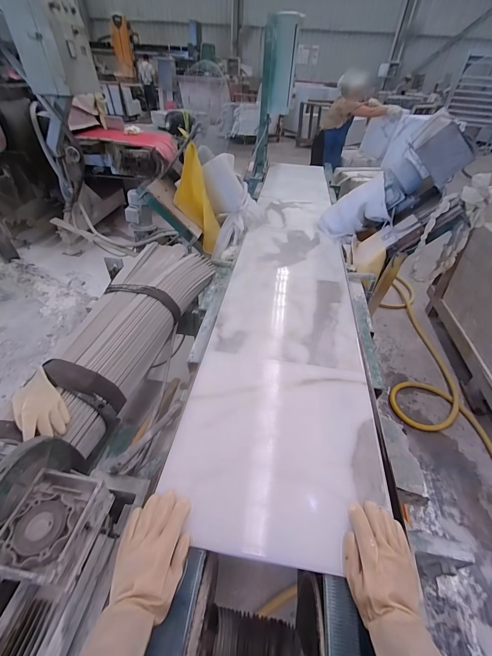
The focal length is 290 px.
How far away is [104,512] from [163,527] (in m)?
0.124

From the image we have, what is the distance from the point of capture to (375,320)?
85.15 inches

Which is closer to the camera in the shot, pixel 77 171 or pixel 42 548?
pixel 42 548

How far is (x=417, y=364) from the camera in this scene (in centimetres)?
183.4

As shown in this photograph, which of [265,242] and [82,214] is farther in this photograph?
[82,214]

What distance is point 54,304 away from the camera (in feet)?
6.547

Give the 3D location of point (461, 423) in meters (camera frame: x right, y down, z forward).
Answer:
(1.134, 0.504, 1.515)

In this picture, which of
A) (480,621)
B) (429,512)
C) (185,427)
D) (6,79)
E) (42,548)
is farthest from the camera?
(6,79)

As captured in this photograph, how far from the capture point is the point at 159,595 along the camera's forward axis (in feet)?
1.380

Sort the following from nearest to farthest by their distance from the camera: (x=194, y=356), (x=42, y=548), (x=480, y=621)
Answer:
(x=42, y=548)
(x=194, y=356)
(x=480, y=621)

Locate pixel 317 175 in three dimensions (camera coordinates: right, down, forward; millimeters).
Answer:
(543, -1160, 2187)

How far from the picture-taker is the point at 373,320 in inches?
84.01

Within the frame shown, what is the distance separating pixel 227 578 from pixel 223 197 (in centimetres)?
154.9

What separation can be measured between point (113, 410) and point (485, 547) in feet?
4.978

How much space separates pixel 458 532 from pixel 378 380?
3.139 feet

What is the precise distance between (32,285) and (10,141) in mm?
1002

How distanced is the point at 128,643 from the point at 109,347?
0.703m

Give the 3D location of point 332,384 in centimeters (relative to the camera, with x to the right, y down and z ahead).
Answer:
(23.1, 14.9, 76.3)

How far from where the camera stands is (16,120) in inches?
79.81

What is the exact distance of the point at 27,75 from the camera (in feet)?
5.942

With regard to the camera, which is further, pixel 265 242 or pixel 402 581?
pixel 265 242

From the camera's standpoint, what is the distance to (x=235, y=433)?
0.671 m

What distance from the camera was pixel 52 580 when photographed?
413 mm
